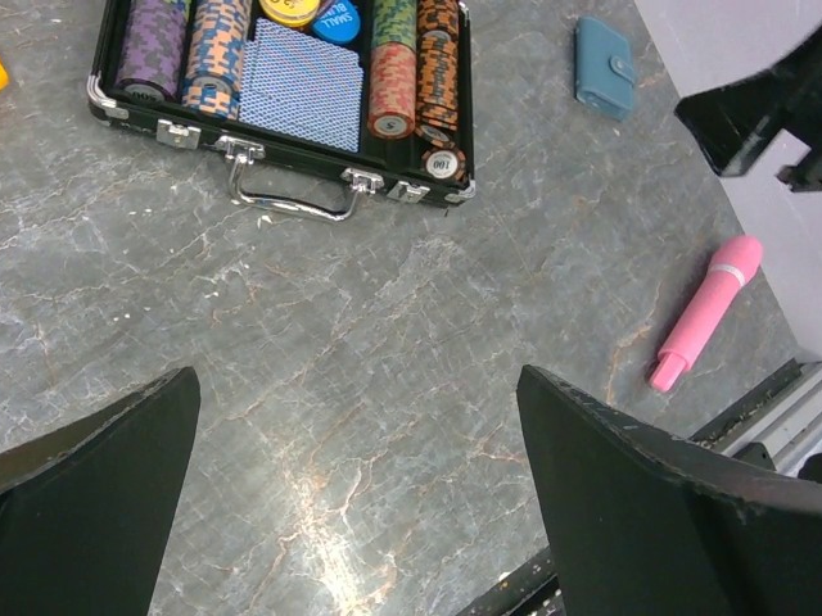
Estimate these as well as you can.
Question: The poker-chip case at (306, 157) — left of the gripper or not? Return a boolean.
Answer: True

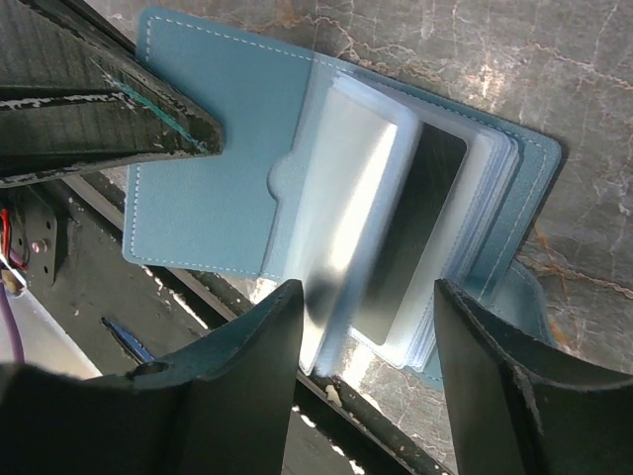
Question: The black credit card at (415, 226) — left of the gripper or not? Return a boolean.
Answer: False

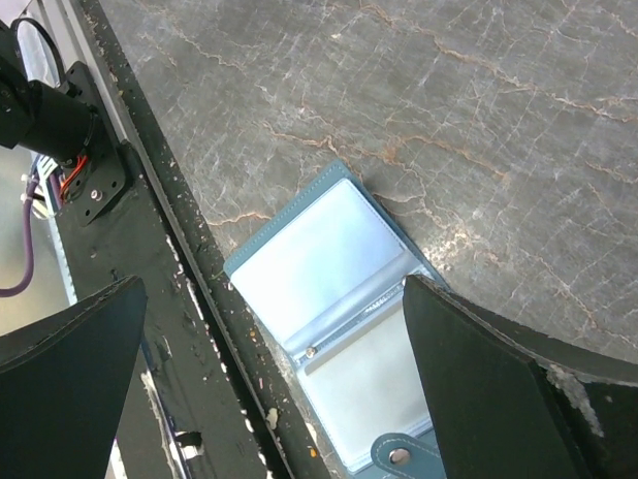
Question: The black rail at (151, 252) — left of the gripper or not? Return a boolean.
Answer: True

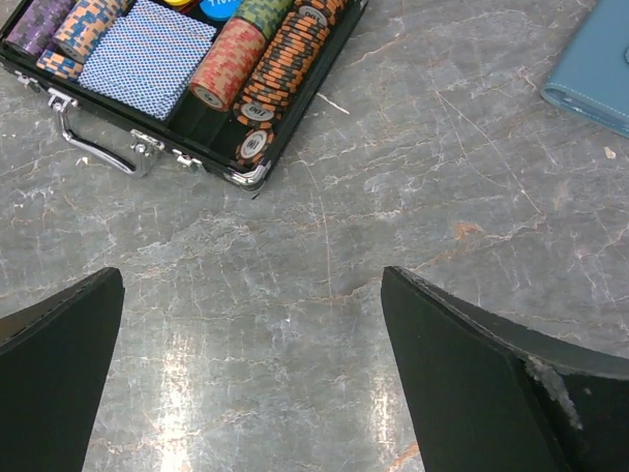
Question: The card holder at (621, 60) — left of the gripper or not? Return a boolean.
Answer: False

